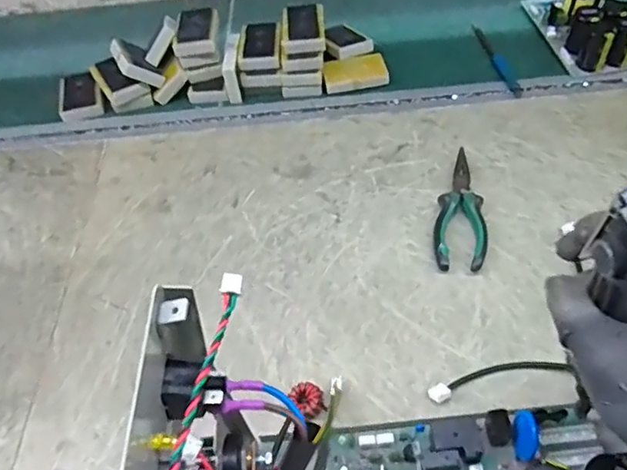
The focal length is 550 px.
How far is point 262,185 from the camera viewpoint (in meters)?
0.625

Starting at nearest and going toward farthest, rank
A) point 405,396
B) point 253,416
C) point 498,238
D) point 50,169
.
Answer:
point 253,416
point 405,396
point 498,238
point 50,169

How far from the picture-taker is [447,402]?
0.445 m

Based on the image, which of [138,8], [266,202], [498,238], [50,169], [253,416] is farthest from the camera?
[138,8]

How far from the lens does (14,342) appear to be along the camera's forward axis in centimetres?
52.7

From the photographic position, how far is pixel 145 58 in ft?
2.334

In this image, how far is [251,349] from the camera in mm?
498

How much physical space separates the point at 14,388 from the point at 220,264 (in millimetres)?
207

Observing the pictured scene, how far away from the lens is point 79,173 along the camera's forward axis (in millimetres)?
668

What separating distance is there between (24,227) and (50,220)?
1.03 inches

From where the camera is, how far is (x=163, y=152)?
68.4cm

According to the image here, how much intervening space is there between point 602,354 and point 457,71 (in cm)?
53.7

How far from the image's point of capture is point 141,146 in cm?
69.4

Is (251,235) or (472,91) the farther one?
(472,91)

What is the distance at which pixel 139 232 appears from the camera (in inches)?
23.65

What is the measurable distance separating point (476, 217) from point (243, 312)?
0.807 ft

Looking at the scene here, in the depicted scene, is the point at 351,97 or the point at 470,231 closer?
the point at 470,231

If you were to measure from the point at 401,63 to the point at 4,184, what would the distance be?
1.677 ft

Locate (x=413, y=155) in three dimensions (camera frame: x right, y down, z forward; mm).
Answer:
(114, -90, 630)

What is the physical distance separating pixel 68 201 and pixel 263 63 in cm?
28.4

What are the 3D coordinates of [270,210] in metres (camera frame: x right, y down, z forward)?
(-0.045, -0.025, 0.598)

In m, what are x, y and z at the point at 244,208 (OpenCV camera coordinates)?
(-0.074, -0.028, 0.608)

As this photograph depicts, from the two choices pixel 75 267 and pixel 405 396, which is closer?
pixel 405 396
